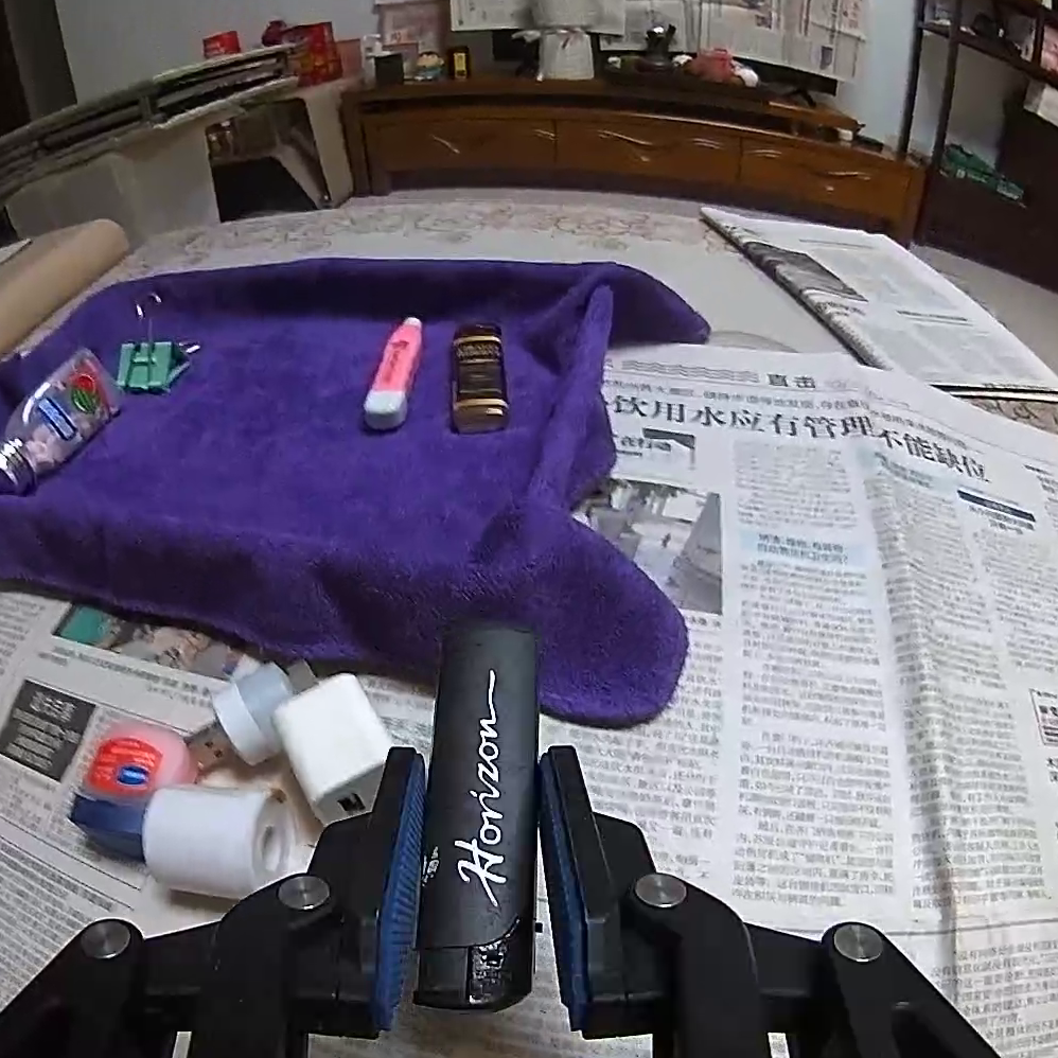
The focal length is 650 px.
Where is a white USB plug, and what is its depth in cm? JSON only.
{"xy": [246, 717], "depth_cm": 16.0}
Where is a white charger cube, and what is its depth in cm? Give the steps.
Position in the image: (333, 743)
Endpoints: (292, 772), (383, 723)
Size in pixels = √((383 - 292)² + (772 - 723)²) = 103 px
Physical size ≈ 2.5 cm
Distance = focal length · physical size / size in pixels = 650 · 2.5 / 103 = 15.8 cm
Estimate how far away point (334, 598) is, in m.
0.178
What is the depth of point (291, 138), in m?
1.587
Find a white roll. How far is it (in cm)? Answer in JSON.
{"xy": [214, 839], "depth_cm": 13.4}
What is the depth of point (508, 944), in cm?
9.3
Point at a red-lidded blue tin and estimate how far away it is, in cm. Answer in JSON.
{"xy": [126, 780], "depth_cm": 15.2}
